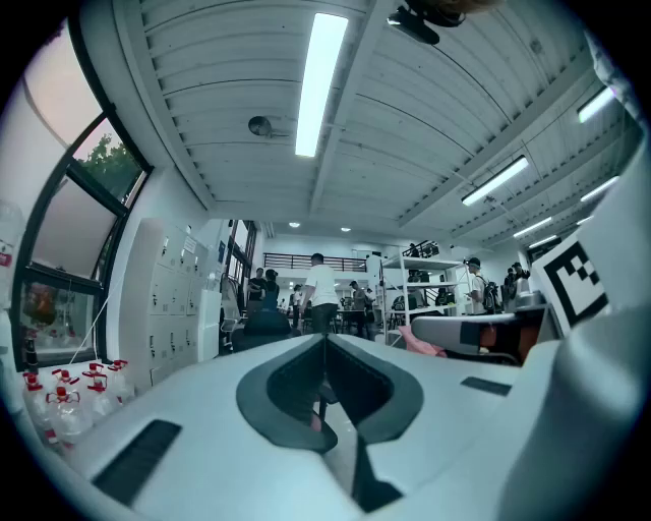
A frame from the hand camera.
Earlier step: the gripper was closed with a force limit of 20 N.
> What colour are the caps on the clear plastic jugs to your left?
Red
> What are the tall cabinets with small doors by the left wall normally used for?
They are lockers, normally used for storing personal belongings securely.
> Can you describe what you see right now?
A fisheye view past a gripper shows a busy workshop-like room with several people, a shelving unit, lockers, large windows and plastic jugs on the left.
> The white shelving rack at column 418, row 286 — depth, in m? Roughly is fine. Number only.
2.3
> Range to pixel column 193, row 233, in m? Roughly is fine. Number only.
2.0
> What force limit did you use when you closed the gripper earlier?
I used a force limit of 20 N.
